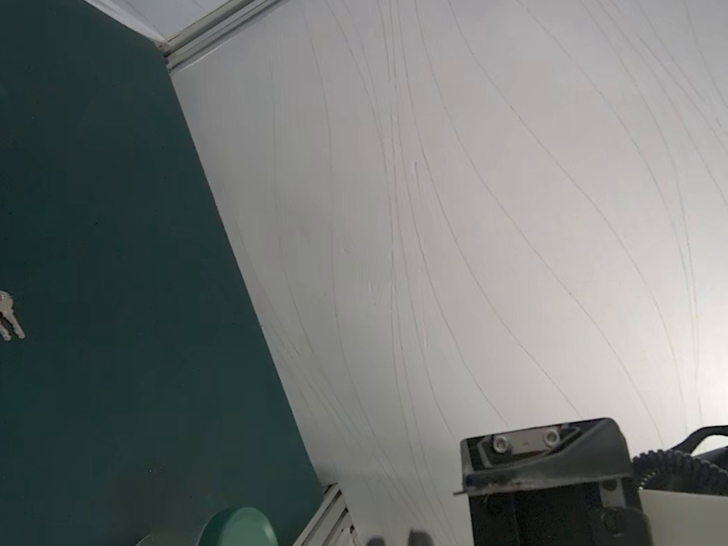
Operator: How far does the camera sit from pixel (461, 265)?
[A] 9.4 cm
[B] 36.0 cm
[C] 70.2 cm
[D] 18.4 cm
Robot: C
Operator: how much behind pixel (51, 362) is pixel (186, 185)
[A] 48.5 cm
[B] 17.1 cm
[C] 28.8 cm
Robot: C
Operator: depth of pixel (157, 167)
[A] 65.1 cm
[B] 31.6 cm
Robot: A
Operator: Which would the camera see as farther away: pixel (361, 401) or pixel (40, 131)?
[A] pixel (361, 401)
[B] pixel (40, 131)
Robot: A
Operator: How far is pixel (93, 248) from me, looking through this camera?
[A] 80.2 cm
[B] 50.2 cm
[C] 31.5 cm
Robot: B
